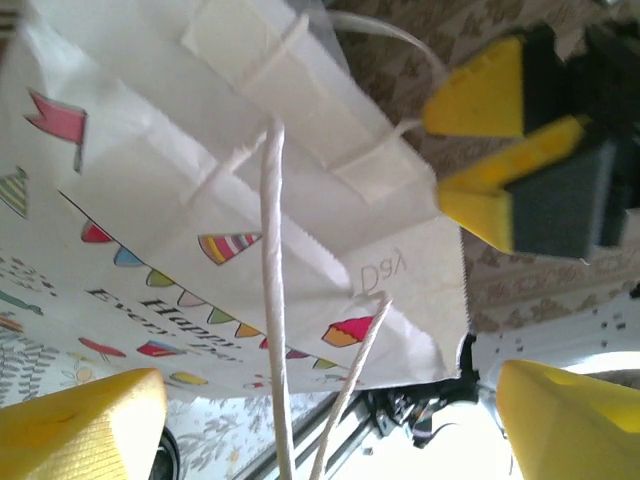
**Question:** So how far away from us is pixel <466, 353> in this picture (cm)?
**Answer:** 50.6

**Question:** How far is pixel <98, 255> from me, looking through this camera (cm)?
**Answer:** 15.2

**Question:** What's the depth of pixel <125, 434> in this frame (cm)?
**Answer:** 7.7

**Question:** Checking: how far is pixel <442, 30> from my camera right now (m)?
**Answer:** 0.755

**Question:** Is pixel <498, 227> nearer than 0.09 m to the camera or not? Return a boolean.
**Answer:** false

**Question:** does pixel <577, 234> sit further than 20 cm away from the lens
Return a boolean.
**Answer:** false

